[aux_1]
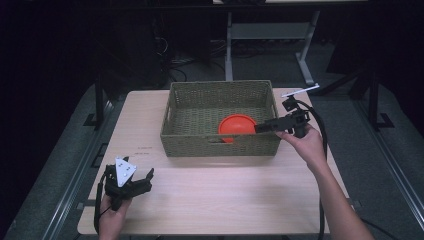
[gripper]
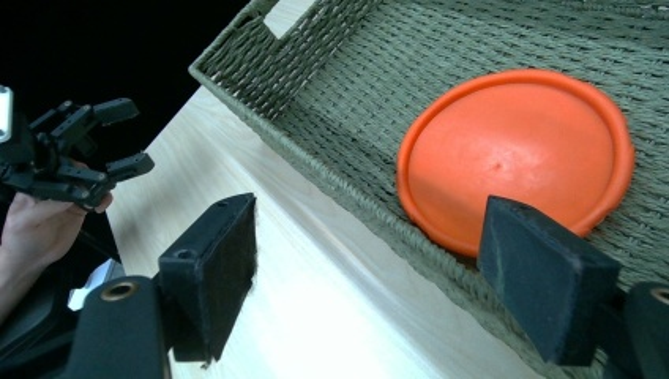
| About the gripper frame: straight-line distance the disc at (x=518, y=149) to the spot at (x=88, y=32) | 78.6 cm |
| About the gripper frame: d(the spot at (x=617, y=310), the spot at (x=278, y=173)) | 34.0 cm |
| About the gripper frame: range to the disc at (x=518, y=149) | 24.1 cm |
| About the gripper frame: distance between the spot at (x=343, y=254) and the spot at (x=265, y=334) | 9.7 cm |
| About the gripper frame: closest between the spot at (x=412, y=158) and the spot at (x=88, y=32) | the spot at (x=412, y=158) |
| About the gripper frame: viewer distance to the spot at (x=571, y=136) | 22.6 cm |
